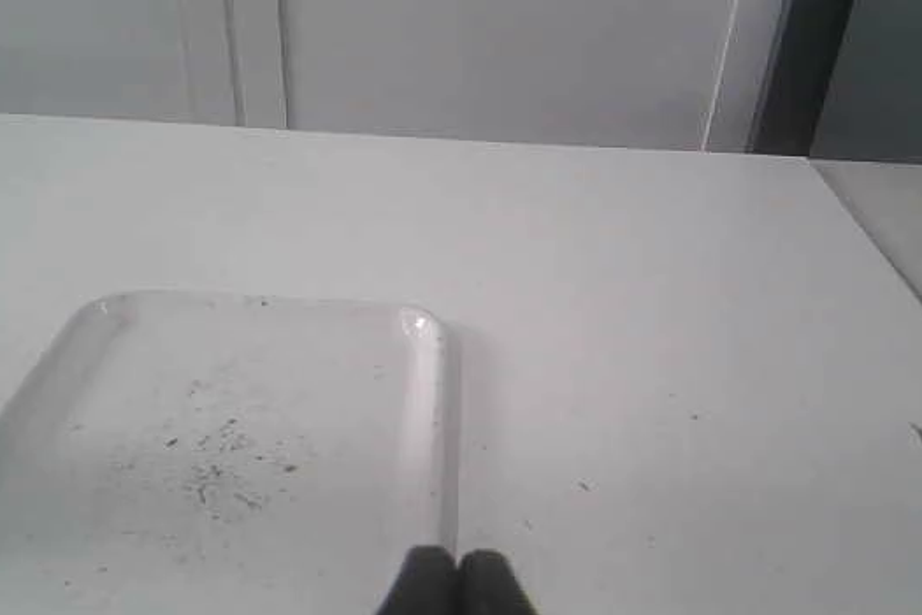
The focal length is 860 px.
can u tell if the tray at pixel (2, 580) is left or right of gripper left
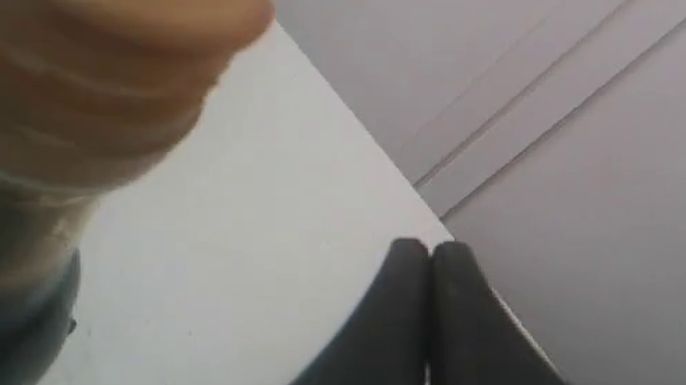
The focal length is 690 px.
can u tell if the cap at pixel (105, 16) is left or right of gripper left
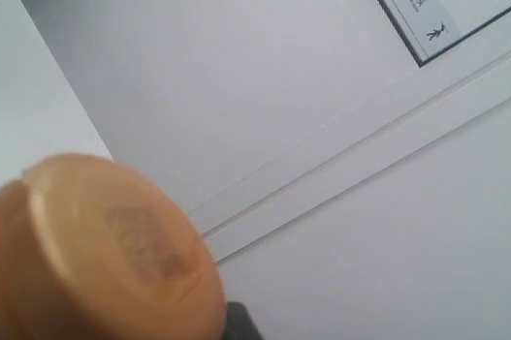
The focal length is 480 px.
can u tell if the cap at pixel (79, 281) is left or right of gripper left
